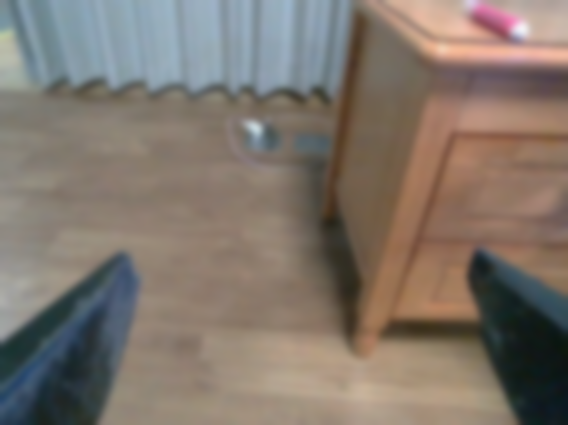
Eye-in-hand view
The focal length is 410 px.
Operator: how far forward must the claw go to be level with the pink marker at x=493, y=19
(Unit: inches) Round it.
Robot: 14 in
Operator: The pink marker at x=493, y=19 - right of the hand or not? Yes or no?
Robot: Yes
